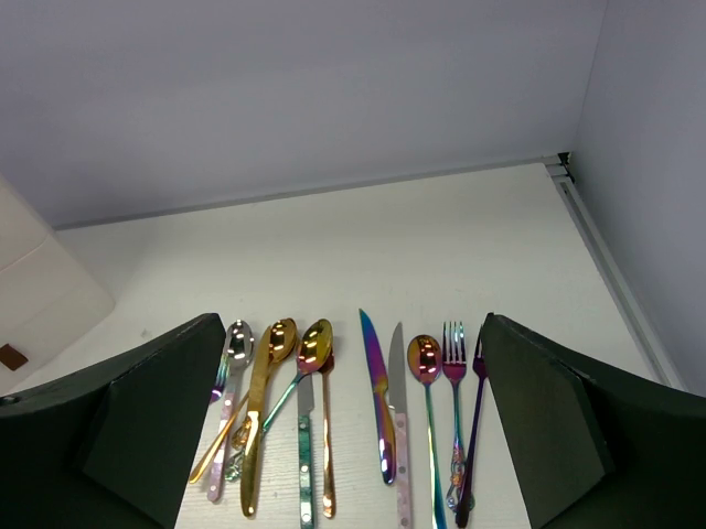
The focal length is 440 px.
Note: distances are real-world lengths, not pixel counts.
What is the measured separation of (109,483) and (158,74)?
0.667m

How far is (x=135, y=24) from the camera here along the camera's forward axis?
571 mm

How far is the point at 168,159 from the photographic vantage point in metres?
0.736

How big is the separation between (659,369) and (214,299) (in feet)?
1.825

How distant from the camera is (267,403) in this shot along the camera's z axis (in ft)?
1.654

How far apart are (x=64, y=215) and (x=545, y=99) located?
87.8 centimetres

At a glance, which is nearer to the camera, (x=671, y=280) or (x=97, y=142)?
(x=671, y=280)

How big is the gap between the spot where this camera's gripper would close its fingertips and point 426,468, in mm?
342

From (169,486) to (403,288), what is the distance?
0.488 metres

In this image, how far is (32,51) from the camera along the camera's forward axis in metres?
0.598

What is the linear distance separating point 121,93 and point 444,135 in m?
0.499

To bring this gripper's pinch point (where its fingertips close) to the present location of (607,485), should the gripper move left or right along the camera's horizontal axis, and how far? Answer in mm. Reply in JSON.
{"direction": "right", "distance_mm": 45}

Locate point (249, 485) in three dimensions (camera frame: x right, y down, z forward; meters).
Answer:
(-0.101, 0.228, 0.441)

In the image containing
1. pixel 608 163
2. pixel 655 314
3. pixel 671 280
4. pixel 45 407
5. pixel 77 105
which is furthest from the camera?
pixel 77 105

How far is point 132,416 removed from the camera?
0.091 m

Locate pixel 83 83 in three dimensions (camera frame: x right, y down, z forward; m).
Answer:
(-0.391, -0.265, 0.632)

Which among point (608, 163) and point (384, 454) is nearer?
point (384, 454)

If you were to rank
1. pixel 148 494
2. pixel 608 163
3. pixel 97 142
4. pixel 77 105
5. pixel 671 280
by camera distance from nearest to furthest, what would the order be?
1. pixel 148 494
2. pixel 671 280
3. pixel 608 163
4. pixel 77 105
5. pixel 97 142

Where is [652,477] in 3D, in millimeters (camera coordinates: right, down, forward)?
(45, 32, 63)

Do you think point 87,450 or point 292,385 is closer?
point 87,450

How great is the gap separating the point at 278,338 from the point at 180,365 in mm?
428

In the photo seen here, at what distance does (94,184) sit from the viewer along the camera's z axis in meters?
0.775

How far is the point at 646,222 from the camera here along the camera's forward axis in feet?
1.691

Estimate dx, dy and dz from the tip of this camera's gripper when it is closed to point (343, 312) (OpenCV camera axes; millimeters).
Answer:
(-7, 44, 423)

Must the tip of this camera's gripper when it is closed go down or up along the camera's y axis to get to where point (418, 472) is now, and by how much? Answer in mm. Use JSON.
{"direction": "down", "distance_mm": 186}

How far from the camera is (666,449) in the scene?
6.0 cm

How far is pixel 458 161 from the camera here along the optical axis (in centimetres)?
74.1
